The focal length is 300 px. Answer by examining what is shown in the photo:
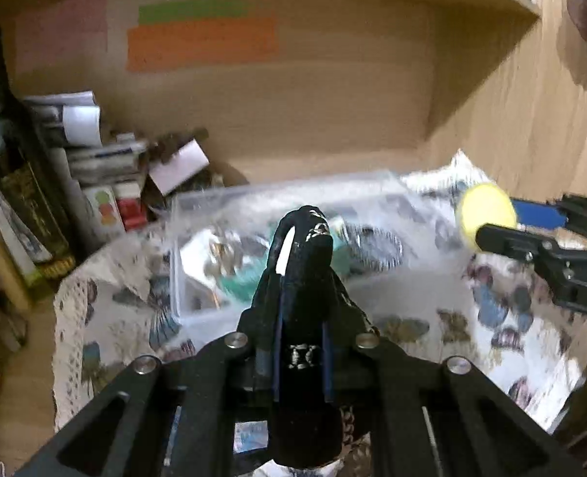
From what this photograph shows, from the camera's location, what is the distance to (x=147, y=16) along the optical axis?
0.268 m

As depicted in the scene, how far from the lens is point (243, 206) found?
0.394 meters

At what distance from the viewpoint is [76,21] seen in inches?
8.93

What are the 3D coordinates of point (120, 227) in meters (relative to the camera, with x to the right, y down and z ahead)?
(-0.202, -0.008, 0.308)

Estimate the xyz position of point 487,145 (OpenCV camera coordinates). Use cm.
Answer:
(32.6, -14.8, 40.8)

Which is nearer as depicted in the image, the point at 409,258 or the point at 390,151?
the point at 409,258

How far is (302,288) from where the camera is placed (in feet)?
0.306

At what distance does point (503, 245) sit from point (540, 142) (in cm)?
31.8

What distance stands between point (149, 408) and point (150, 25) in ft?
1.337

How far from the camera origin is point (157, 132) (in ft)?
1.209

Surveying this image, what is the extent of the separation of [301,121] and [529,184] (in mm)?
379

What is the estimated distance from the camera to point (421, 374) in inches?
2.79

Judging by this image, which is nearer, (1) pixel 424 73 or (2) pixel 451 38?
(2) pixel 451 38

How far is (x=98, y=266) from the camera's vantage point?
0.761 ft

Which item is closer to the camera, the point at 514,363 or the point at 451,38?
the point at 514,363

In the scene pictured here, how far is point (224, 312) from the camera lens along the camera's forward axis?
0.618ft

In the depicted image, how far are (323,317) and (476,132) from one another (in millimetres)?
492
